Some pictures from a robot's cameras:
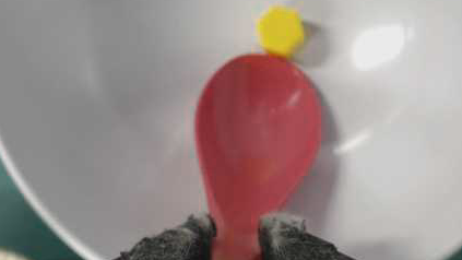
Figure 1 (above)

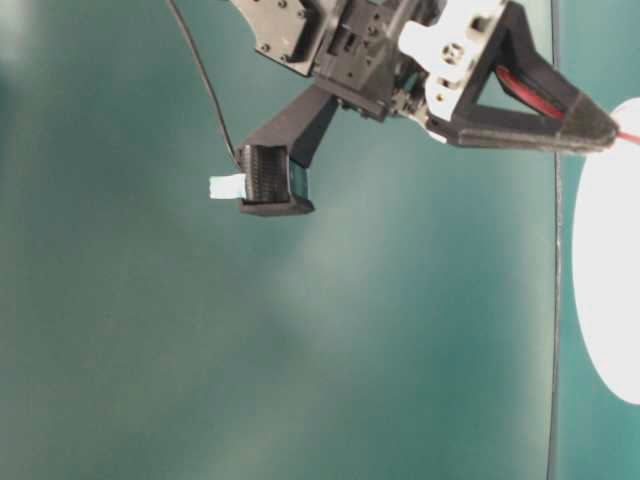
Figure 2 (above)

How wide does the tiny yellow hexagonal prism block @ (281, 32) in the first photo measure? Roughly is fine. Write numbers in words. fifteen millimetres
